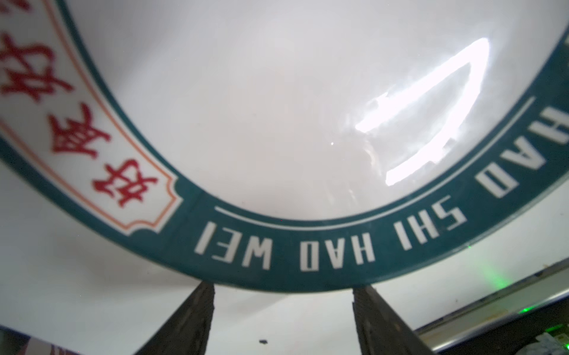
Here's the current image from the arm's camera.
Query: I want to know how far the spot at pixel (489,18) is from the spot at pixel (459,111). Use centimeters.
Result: 2.3 centimeters.
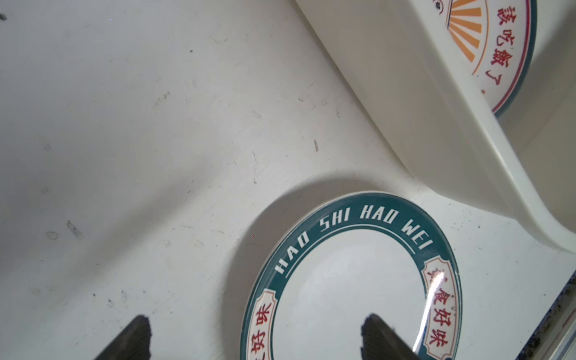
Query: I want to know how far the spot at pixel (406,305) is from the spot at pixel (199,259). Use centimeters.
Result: 17.2 centimeters.
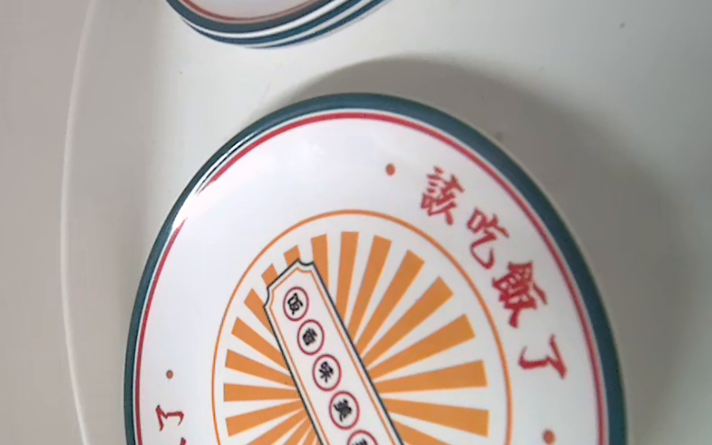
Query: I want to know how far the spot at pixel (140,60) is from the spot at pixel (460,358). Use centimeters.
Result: 17.6 centimeters.
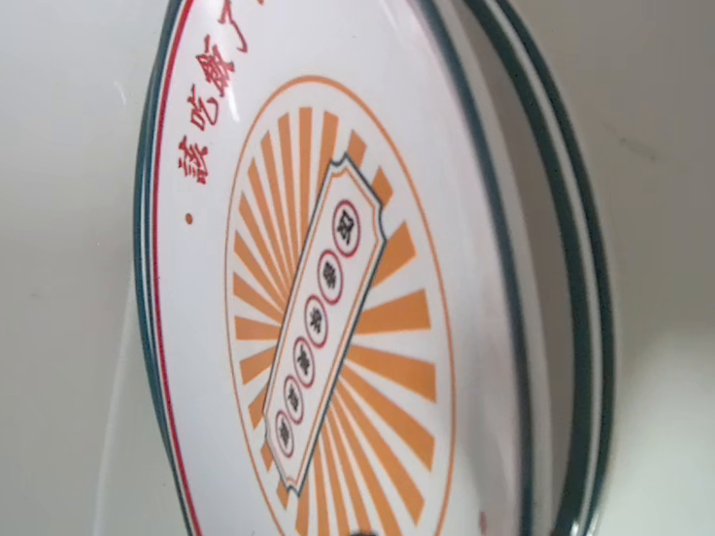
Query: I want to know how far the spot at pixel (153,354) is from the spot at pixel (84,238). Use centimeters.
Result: 4.2 centimeters.
